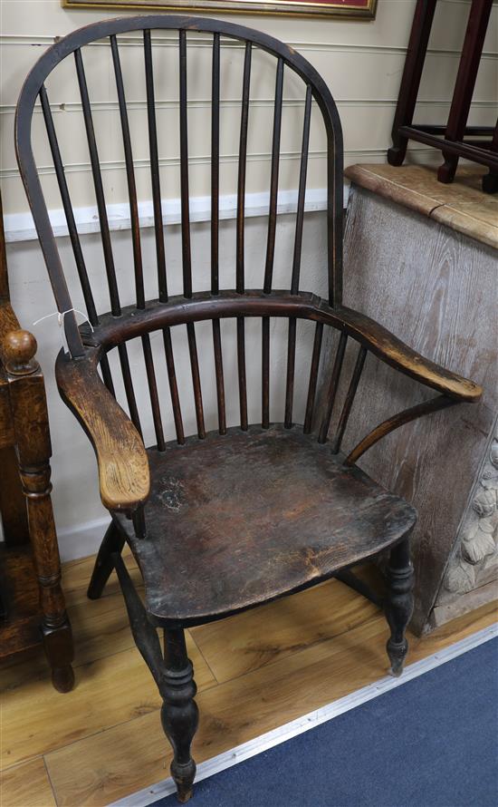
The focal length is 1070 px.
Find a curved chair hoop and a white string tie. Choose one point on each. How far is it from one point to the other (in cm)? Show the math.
Curved chair hoop: at (177, 25), depth ≈ 165.0 cm
White string tie: at (62, 323), depth ≈ 160.2 cm
Offset in the image plane ≈ 49.1 cm
Depth offset = 165.0 − 160.2 = 4.8 cm
Straight-line distance = √(offset in the image plane² + depth offset²) = √(49.1² + 4.8²) = 49.3 cm
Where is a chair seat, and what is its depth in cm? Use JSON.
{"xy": [255, 520], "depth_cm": 169.8}
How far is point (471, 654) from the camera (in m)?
2.015
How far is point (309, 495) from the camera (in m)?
1.752
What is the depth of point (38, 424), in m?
1.559
